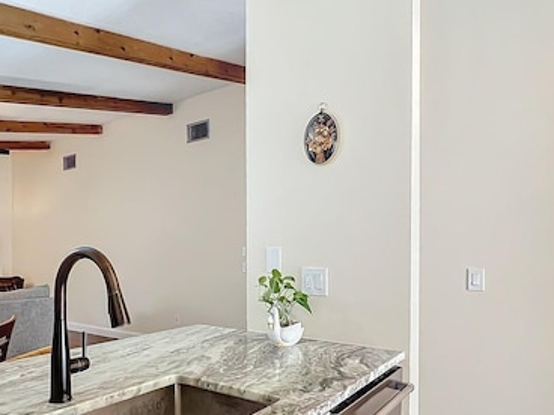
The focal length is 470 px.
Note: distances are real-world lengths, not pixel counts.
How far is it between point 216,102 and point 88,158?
280 cm

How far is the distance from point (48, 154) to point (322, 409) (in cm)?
801

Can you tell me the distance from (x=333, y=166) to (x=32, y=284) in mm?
7578

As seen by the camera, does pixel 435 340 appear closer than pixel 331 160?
No

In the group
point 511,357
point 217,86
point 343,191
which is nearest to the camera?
point 343,191

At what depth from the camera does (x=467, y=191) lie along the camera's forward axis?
281 cm

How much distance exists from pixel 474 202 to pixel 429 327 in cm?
77

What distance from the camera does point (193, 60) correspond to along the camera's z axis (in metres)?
4.29

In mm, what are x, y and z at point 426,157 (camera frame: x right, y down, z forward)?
(886, -287, 2949)

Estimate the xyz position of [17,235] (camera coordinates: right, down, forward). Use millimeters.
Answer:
(-4750, 515, 8332)

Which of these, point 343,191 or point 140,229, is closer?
point 343,191

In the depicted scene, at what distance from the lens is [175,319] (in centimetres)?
557

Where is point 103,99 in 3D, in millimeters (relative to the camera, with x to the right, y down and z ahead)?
(-1998, -1211, 5457)

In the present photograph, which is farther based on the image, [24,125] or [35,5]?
[24,125]

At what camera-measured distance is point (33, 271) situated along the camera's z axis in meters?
7.94

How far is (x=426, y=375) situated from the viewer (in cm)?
282

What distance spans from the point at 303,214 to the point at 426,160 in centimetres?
113

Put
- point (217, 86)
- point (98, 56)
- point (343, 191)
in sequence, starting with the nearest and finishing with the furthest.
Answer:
1. point (343, 191)
2. point (98, 56)
3. point (217, 86)

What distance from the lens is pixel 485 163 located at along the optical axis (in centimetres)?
277

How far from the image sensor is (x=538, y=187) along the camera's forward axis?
2.62 m

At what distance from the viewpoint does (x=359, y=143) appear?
2.06 meters

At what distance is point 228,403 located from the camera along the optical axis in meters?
1.27

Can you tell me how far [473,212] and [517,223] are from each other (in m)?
0.23
